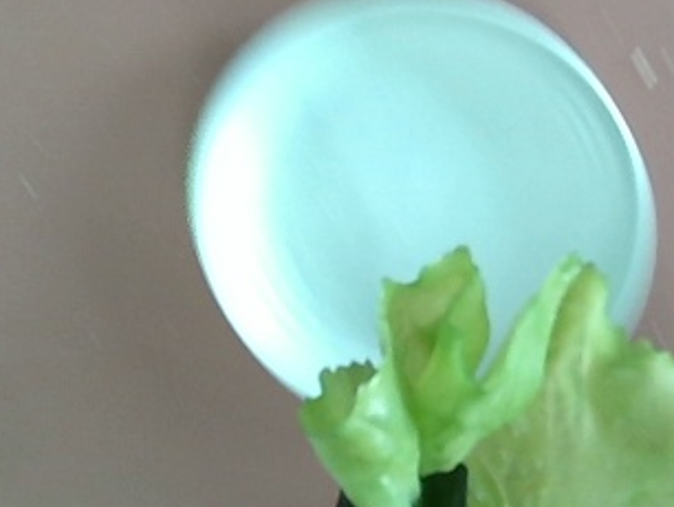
The lettuce leaf at (606,455) is at a depth of 5.7in.
Point (84,120) is at a depth of 16.4in.
Point (115,252) is at a depth of 17.2in.
